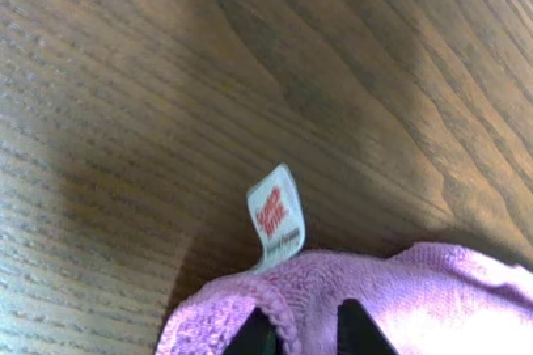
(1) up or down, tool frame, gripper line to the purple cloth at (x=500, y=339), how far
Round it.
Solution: Down: 7 cm.
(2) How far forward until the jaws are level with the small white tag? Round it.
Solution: 4 cm.
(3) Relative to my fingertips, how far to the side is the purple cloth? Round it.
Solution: Right: 9 cm.
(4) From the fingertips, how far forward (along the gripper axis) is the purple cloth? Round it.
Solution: 6 cm.
